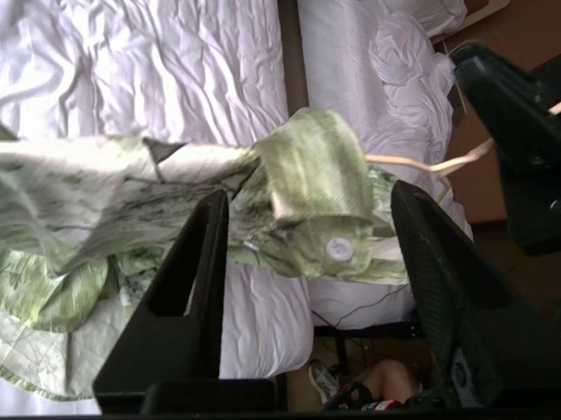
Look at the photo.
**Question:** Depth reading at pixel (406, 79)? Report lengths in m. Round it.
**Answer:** 1.8 meters

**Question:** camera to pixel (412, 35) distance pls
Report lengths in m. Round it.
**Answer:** 1.9 meters

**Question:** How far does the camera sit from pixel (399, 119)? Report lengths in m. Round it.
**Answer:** 1.7 meters

